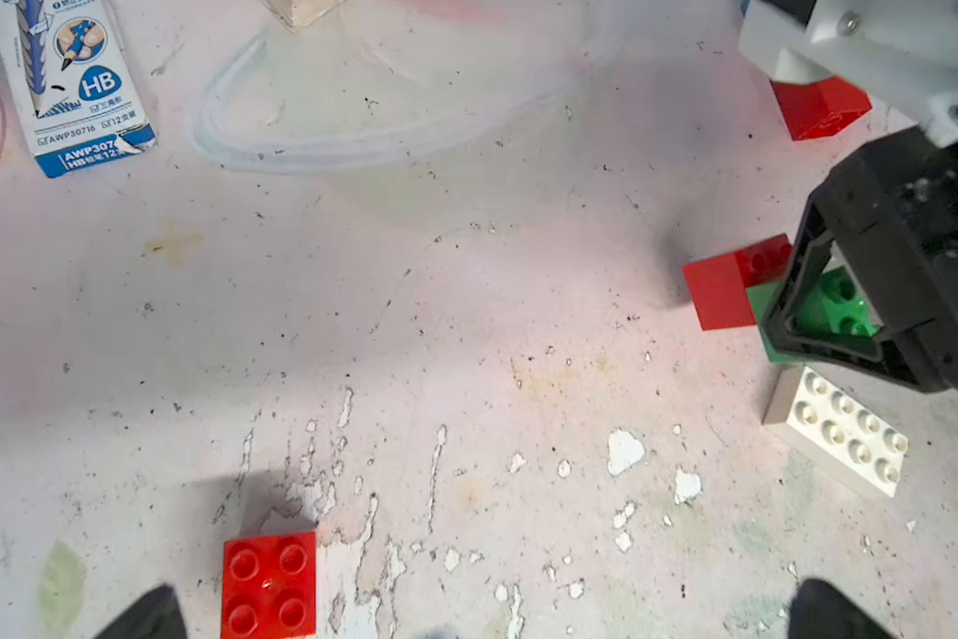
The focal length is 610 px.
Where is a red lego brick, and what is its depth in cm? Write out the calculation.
Location: (271, 563)
Edge pixels: (221, 590), (315, 589)
Apparent span = sqrt((315 - 221)**2 + (590 - 589)**2) = 94 px
True span ~ 3.2 cm
Distance = focal length * true span / apparent span = 610 * 3.2 / 94 = 20.8 cm
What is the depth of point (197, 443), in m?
0.258
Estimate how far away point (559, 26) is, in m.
0.367
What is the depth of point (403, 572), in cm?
26.0
